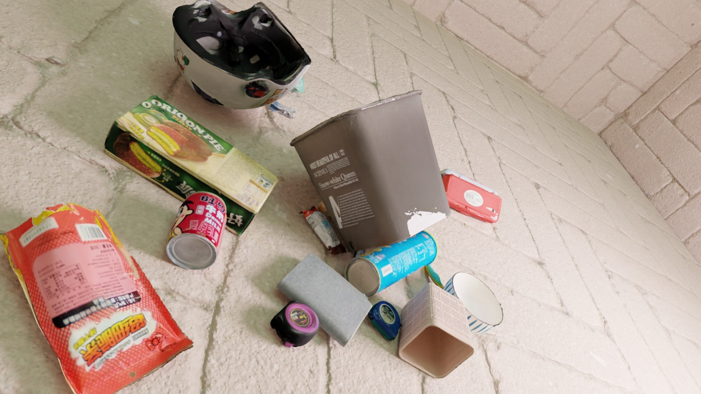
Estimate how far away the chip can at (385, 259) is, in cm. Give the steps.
Edges: (350, 283), (433, 238)
Physical size parallel to the image plane ≈ 16.7 cm
Size in the image = √((433 - 350)² + (283 - 238)²) = 94 px
Focal length ≈ 500 px
Depth = focal length × physical size / size in the image = 500 × 16.7 / 94 = 88.8 cm
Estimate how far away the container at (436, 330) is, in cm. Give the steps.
Edges: (433, 283), (433, 377)
Physical size parallel to the image plane ≈ 15.1 cm
Size in the image = 377 - 283 = 94 px
Depth = focal length × physical size / size in the image = 500 × 15.1 / 94 = 80.3 cm
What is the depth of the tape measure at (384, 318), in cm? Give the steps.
Edges: (372, 305), (398, 334)
Physical size parallel to the image plane ≈ 6.0 cm
Size in the image = √((398 - 372)² + (334 - 305)²) = 39 px
Depth = focal length × physical size / size in the image = 500 × 6.0 / 39 = 76.9 cm
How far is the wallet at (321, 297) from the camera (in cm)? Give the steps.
Edges: (289, 271), (358, 328)
Physical size parallel to the image plane ≈ 13.3 cm
Size in the image = √((358 - 289)² + (328 - 271)²) = 89 px
Depth = focal length × physical size / size in the image = 500 × 13.3 / 89 = 74.7 cm
